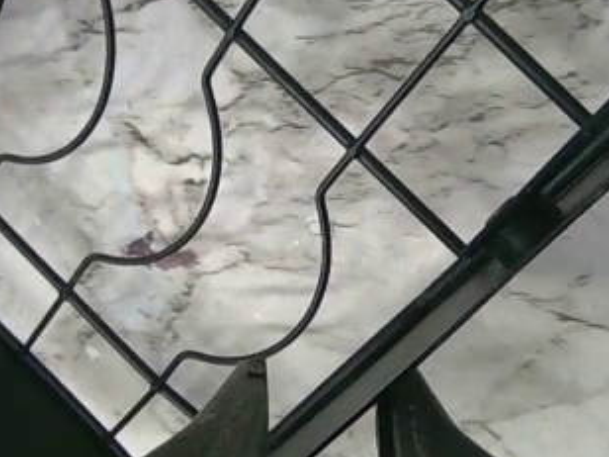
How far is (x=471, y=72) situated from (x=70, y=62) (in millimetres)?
114

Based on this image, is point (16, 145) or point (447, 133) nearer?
point (447, 133)

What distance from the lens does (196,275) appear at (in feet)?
0.733

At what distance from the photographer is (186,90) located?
0.673 feet

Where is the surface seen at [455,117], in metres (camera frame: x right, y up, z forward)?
(0.034, 0.024, 0.172)

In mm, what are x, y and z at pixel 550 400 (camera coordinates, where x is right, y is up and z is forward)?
(59, -42, 181)

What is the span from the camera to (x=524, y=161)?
6.59 inches

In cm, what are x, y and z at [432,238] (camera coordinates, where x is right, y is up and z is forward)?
(3.1, -0.2, 18.4)

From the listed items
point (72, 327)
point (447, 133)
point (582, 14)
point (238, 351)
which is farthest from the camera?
point (72, 327)

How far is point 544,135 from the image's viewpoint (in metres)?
0.163

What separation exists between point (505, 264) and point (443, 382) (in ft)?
0.260

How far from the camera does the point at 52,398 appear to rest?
22.5 centimetres

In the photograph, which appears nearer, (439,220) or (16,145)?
(439,220)

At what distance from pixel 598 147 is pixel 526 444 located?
96 millimetres

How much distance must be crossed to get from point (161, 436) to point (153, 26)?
0.128 metres

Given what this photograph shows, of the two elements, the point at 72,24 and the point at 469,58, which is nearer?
the point at 469,58

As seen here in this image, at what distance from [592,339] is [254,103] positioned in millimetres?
99

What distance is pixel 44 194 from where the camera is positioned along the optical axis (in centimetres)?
24.3

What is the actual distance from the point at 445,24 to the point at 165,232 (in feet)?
0.330

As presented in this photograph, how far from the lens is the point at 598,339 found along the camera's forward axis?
0.561 feet

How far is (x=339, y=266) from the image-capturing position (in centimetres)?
19.9

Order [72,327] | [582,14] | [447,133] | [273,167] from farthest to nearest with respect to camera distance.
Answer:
1. [72,327]
2. [273,167]
3. [447,133]
4. [582,14]

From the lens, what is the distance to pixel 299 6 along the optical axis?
183 millimetres
